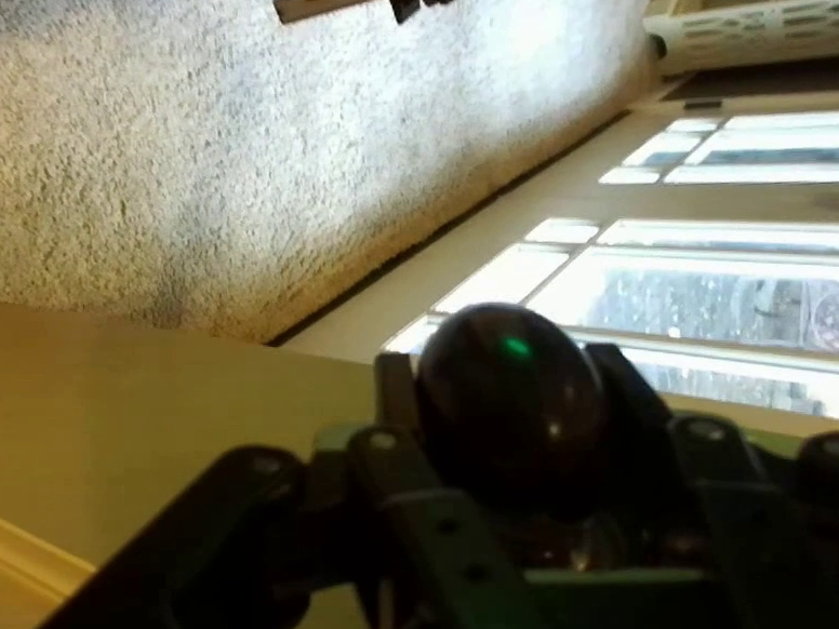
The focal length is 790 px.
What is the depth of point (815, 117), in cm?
199.7
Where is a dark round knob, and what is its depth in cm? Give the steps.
Pixel: (509, 391)
Edge pixels: (505, 508), (518, 307)
Size in pixels = √((518 − 505)² + (508 − 307)²) = 201 px
Physical size ≈ 3.8 cm
Depth = focal length × physical size ÷ size in pixels = 790 × 3.8 ÷ 201 = 14.9 cm
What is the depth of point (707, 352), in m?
1.08
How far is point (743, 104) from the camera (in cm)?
218.5
